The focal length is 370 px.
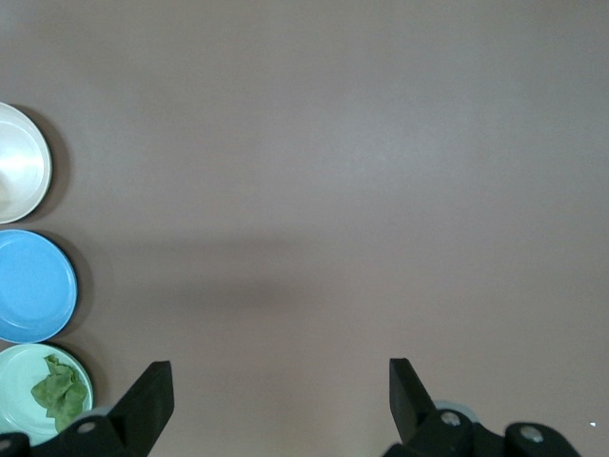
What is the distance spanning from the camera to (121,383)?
25.97 inches

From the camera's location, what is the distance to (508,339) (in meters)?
0.62

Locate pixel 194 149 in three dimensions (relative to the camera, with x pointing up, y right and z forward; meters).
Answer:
(0.133, -0.183, 0.602)

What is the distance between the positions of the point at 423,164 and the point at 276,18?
32.6cm

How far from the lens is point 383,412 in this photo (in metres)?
0.65

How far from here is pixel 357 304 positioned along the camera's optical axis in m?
0.62

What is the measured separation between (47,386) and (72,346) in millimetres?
80

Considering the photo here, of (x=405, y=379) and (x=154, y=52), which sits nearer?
(x=405, y=379)

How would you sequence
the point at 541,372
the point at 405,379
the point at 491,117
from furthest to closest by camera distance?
the point at 541,372, the point at 491,117, the point at 405,379

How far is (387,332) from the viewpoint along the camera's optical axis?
62.7 cm

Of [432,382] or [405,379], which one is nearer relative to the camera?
[405,379]

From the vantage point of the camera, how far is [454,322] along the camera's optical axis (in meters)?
0.62

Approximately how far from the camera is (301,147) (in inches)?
23.38

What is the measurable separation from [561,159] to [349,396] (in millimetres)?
526

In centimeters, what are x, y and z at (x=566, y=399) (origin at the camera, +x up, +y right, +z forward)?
(-29.2, 44.8, 62.9)

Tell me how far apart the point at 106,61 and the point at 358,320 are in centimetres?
59.4

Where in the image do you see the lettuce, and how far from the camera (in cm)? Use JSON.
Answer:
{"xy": [60, 391], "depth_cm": 64.0}

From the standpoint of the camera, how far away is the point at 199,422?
663 mm
